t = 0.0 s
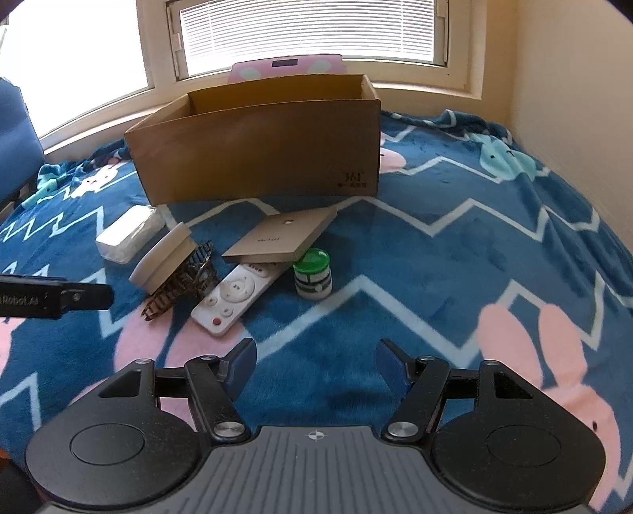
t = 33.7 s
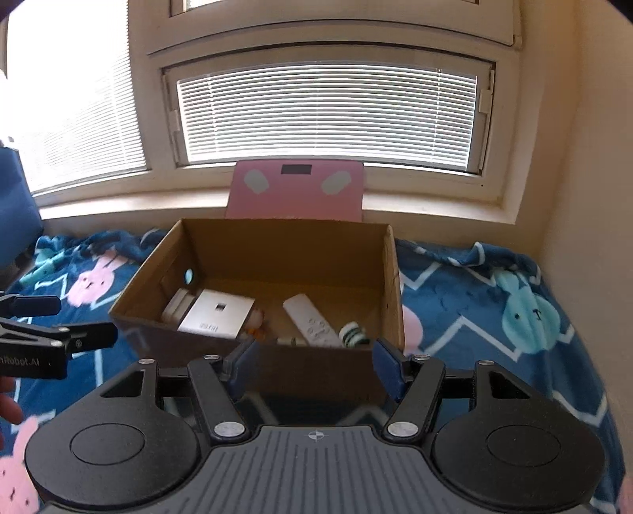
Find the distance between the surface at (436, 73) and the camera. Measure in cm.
44.8
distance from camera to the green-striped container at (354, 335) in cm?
39.3
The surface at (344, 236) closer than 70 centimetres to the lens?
Yes.
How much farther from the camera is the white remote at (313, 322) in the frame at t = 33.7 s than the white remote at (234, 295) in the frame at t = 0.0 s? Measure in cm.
18.3
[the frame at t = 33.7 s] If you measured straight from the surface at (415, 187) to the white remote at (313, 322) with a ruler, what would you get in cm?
36.7
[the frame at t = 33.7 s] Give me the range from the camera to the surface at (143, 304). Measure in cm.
36.2
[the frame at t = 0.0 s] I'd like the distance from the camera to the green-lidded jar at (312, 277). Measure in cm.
23.6
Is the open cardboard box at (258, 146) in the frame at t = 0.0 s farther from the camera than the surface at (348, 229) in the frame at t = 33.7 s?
No.
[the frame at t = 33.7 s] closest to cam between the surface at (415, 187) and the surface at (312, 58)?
surface at (312, 58)
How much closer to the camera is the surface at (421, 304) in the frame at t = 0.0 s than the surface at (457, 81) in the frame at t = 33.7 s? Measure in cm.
21.1
